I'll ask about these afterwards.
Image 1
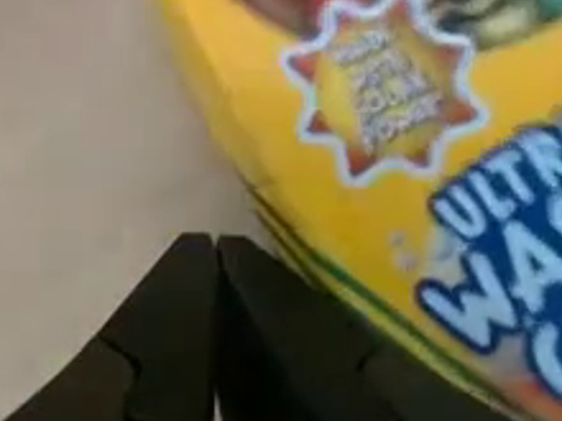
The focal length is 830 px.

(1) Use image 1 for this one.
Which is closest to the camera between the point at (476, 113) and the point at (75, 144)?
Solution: The nearer one is the point at (476, 113).
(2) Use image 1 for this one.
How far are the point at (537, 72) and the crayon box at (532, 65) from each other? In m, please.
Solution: 0.001 metres
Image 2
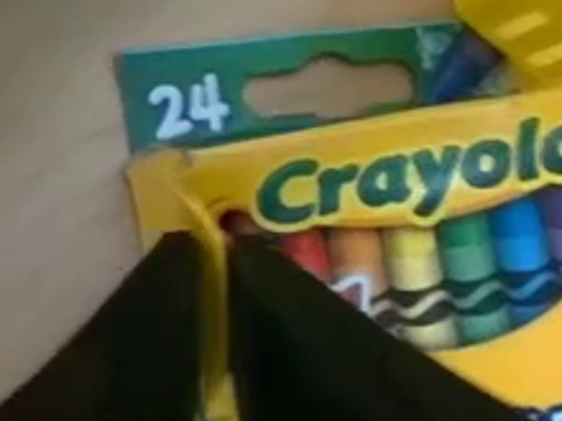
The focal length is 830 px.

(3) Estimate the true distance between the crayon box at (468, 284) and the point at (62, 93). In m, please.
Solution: Best guess: 0.066 metres.
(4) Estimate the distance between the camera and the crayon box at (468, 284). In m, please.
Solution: Depth: 0.117 metres.
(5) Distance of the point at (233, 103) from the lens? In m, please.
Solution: The point at (233, 103) sits about 0.135 metres away.
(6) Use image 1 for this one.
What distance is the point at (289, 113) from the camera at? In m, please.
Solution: The camera is 0.100 metres from the point at (289, 113).
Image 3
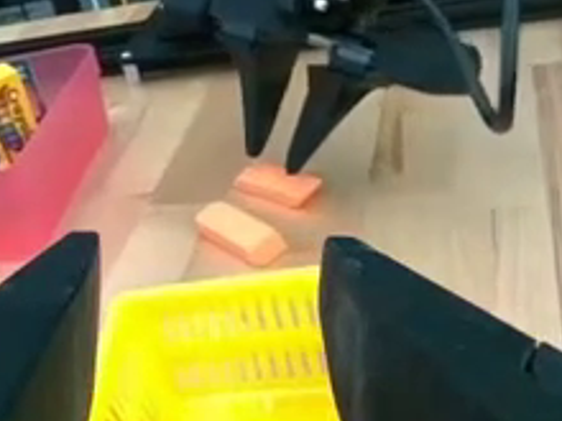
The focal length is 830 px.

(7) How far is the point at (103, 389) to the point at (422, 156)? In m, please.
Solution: About 0.274 metres, straight-line.
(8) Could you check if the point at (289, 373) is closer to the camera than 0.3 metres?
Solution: No
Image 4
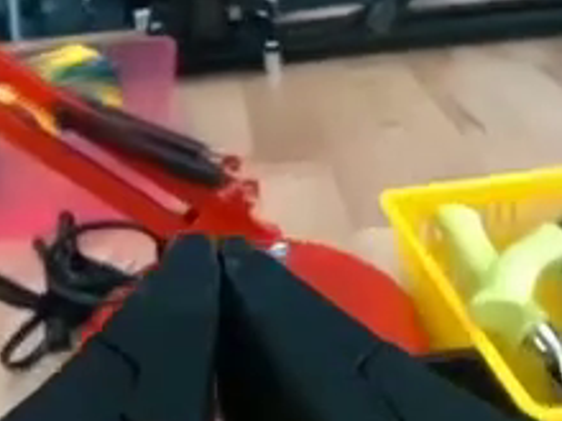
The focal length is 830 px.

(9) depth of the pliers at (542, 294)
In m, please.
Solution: Estimated at 0.355 metres.
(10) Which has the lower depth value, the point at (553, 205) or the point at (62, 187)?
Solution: That would be the point at (553, 205).
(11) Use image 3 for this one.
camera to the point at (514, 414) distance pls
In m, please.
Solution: Around 0.068 metres.
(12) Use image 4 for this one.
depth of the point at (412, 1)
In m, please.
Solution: About 0.763 metres.
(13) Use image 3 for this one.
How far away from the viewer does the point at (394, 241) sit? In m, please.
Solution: Roughly 0.468 metres from the viewpoint.
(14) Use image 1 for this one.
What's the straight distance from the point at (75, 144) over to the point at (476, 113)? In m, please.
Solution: Approximately 0.057 metres.
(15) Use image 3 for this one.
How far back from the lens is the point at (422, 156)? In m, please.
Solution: Its depth is about 0.530 metres.
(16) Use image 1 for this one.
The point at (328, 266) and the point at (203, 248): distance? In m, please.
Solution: Just about 0.015 metres.
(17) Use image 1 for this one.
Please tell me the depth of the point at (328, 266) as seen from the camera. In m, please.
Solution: Somewhere near 0.101 metres.
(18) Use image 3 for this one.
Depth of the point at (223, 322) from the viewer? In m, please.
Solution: Somewhere near 0.375 metres.
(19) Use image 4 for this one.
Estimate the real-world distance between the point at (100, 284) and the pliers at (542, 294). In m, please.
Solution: Estimated: 0.193 metres.
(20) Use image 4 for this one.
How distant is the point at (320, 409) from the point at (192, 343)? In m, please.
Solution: They're about 0.014 metres apart.
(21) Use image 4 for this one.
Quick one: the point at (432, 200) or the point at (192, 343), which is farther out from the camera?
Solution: The farther one is the point at (432, 200).
